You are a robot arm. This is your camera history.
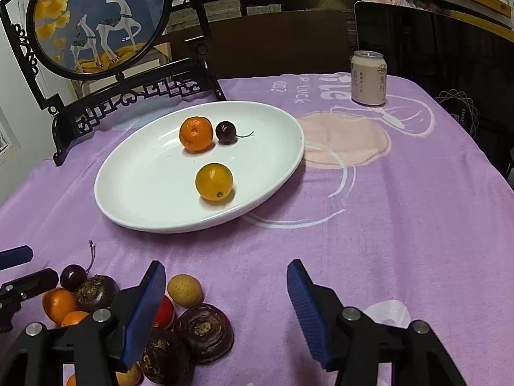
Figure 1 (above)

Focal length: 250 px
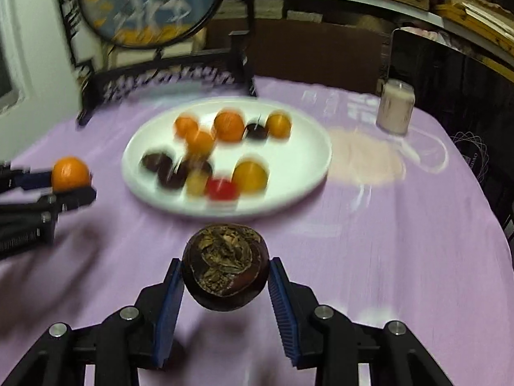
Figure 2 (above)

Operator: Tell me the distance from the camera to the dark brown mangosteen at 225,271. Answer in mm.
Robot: 103 mm
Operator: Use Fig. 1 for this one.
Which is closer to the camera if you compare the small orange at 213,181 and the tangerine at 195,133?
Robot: the small orange
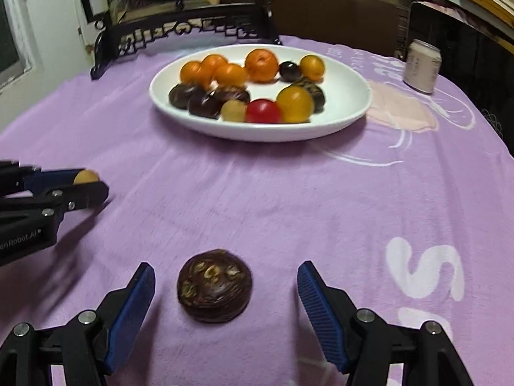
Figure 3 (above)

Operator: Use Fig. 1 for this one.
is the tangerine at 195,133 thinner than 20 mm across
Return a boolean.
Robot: false
